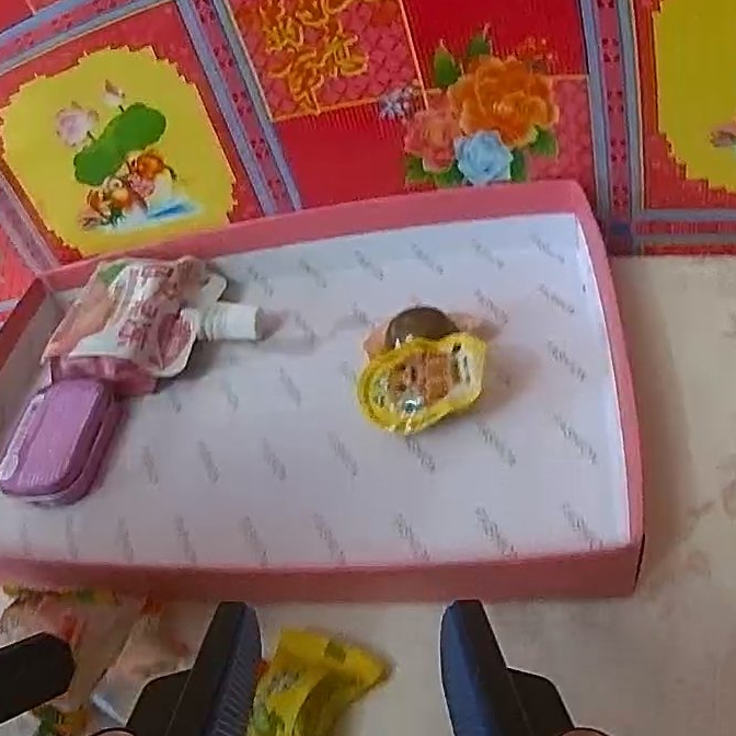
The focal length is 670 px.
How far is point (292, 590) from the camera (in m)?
0.19
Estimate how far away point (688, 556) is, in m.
0.18
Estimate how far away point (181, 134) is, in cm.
26.5
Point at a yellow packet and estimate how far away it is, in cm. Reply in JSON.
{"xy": [422, 380], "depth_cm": 22.2}
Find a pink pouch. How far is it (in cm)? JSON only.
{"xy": [64, 435], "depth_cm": 25.8}
